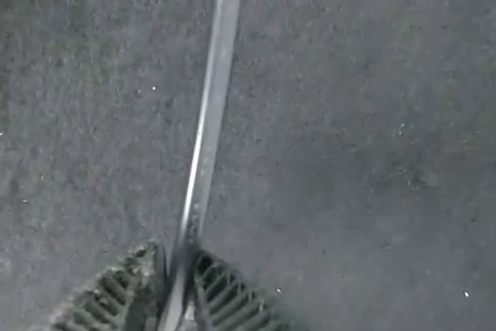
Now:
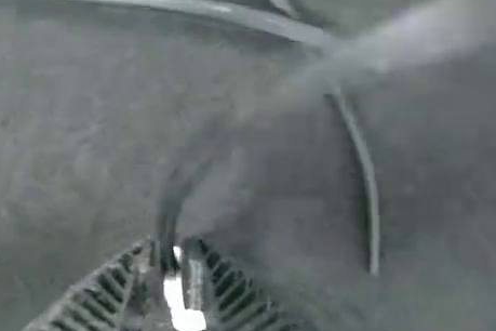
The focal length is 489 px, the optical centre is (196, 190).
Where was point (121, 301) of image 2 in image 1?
on the gripper
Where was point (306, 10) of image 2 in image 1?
out of view
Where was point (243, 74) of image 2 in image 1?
out of view
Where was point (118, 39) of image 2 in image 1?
out of view
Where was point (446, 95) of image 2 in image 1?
out of view
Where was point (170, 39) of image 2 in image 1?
out of view
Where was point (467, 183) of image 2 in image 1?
out of view
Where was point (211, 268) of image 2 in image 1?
on the gripper
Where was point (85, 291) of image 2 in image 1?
on the gripper
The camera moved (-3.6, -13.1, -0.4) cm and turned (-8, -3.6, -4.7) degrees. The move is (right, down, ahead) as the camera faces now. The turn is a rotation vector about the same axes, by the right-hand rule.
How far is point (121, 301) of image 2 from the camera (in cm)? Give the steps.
Match in image 1: it moves with the camera, so can't triangulate
Depth ≈ 10.6 cm
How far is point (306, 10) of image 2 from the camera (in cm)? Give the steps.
Match in image 1: out of view, so can't triangulate
Depth ≈ 12.7 cm
